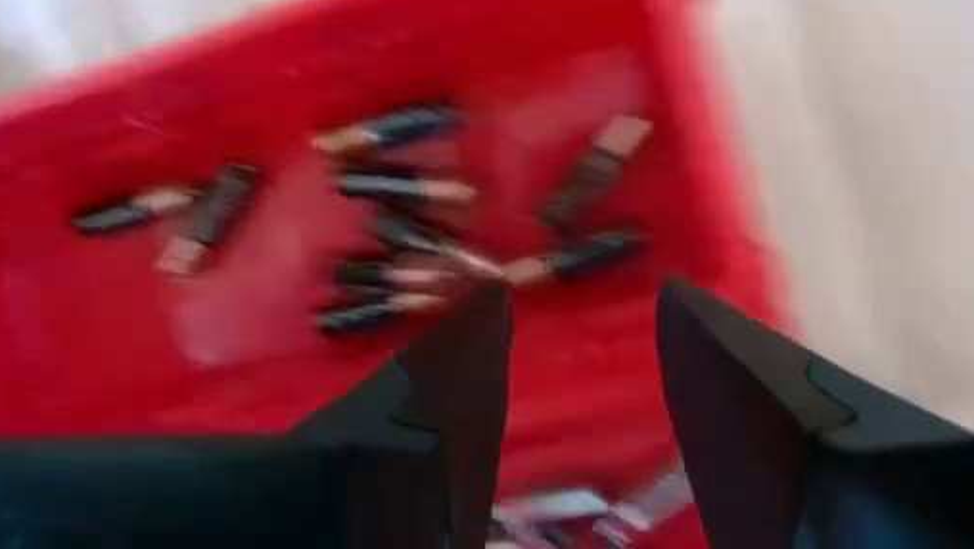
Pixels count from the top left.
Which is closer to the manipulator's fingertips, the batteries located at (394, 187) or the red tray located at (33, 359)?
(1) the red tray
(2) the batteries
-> (2)
